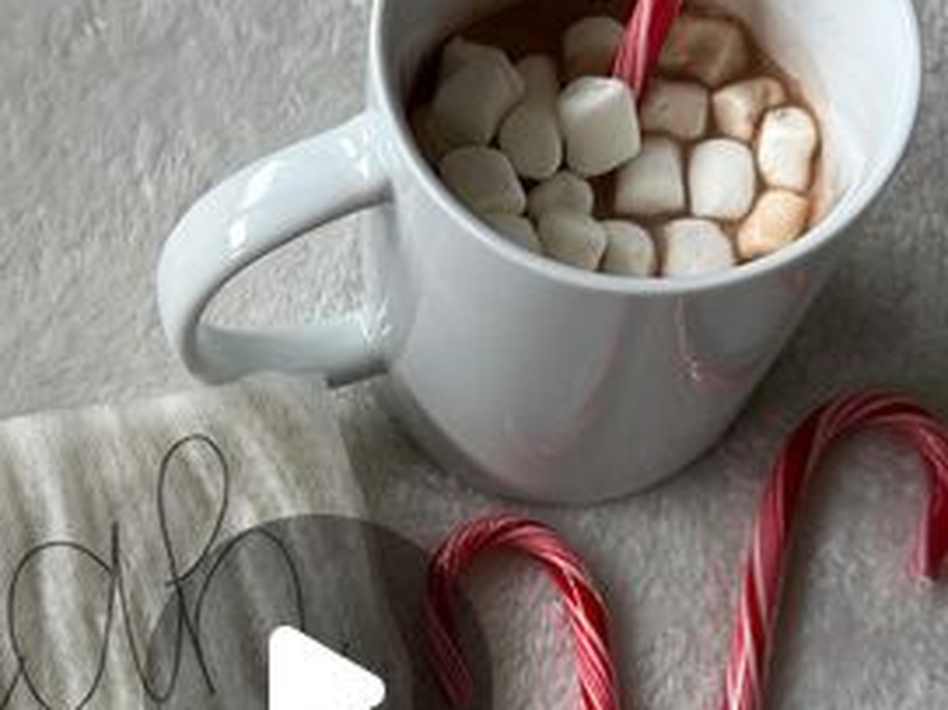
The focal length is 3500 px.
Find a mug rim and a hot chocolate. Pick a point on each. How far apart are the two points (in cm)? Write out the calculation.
Mug rim: pixel (610, 281), depth ≈ 54.1 cm
Hot chocolate: pixel (620, 145), depth ≈ 58.3 cm
Difference across the image ≈ 2.8 cm
Depth difference = 58.3 - 54.1 = 4.2 cm
Total distance = √(difference across the image² + depth difference²) = √(2.8² + 4.2²) = 5.0 cm
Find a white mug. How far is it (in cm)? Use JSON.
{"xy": [501, 302], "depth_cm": 55.8}
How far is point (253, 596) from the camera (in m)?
0.58
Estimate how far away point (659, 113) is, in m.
0.59
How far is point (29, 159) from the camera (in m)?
0.64
